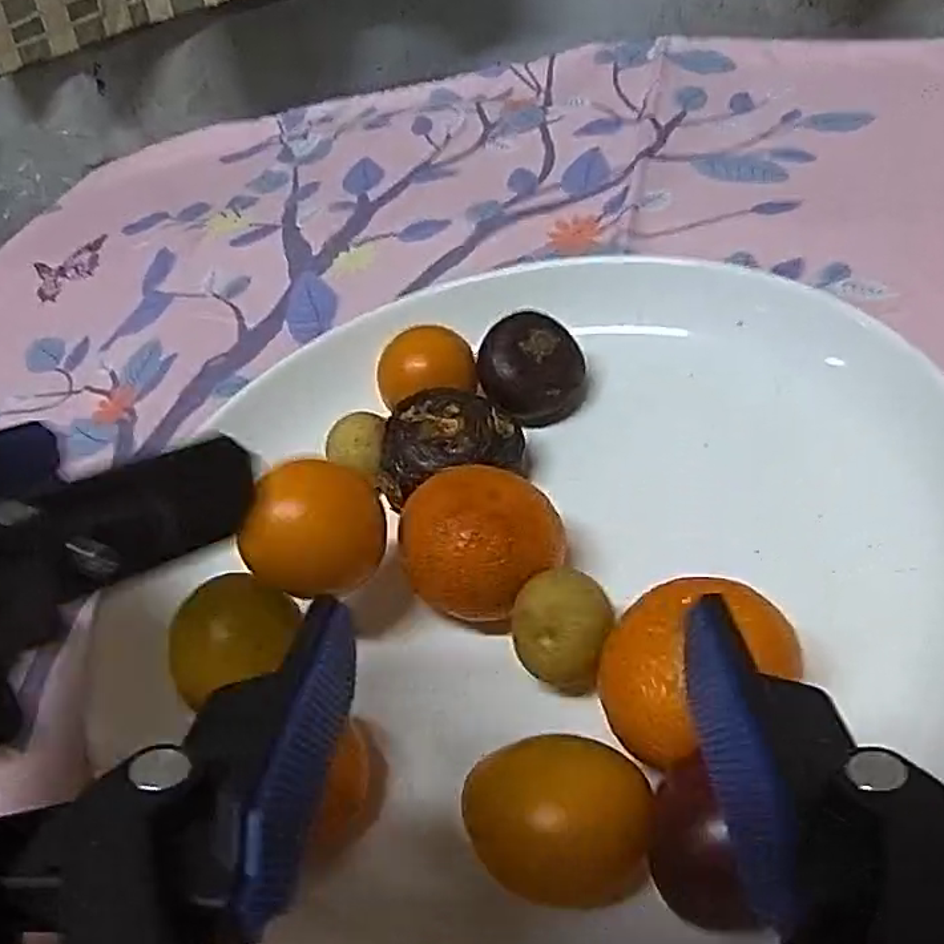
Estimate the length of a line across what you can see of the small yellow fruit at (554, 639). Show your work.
True size ≈ 2.8 cm
Opposite edges: (541, 679), (578, 571)
Size in pixels = √((578 - 541)² + (679 - 571)²) = 114 px
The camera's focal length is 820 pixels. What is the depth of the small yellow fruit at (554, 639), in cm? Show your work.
Distance from the camera = focal length × true size / size in pixels = 820 × 2.8 / 114 = 20.1 cm
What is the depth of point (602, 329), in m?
0.296
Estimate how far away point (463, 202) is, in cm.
41.2
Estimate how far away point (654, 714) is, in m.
0.156
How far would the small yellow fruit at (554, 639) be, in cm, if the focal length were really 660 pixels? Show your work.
Distance from the camera = focal length × true size / size in pixels = 660 × 2.8 / 114 = 16.2 cm
